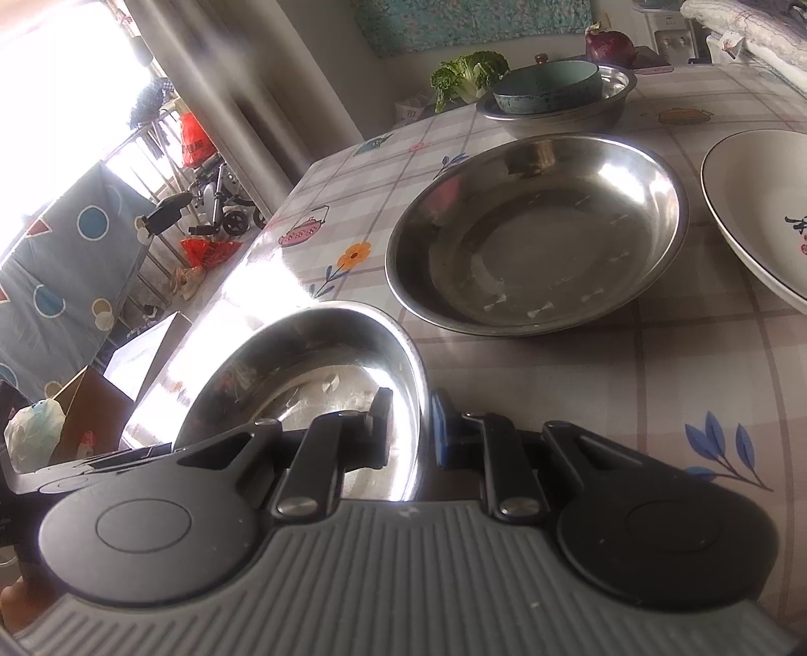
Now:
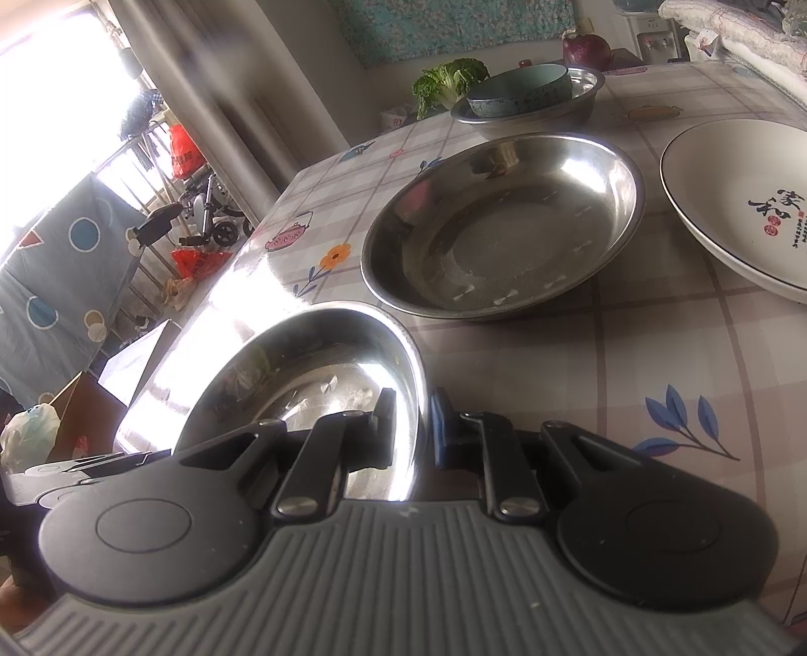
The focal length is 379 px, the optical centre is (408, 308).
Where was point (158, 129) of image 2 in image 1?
[168, 117]
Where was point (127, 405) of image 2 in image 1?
[134, 399]
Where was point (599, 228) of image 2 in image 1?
[638, 239]
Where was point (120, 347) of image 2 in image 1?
[128, 337]
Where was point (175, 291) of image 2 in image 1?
[184, 280]
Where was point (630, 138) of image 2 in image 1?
[663, 142]
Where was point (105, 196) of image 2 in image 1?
[115, 184]
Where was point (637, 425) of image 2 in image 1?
[677, 453]
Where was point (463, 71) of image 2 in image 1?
[483, 64]
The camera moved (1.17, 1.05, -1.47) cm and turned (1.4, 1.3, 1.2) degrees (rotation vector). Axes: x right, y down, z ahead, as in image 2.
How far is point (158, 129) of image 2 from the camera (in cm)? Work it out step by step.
In image 1: (168, 117)
Lens distortion: too large to triangulate
Depth ≈ 205.4 cm
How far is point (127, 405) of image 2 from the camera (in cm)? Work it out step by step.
In image 1: (134, 399)
Lens distortion: too large to triangulate
Depth ≈ 56.3 cm
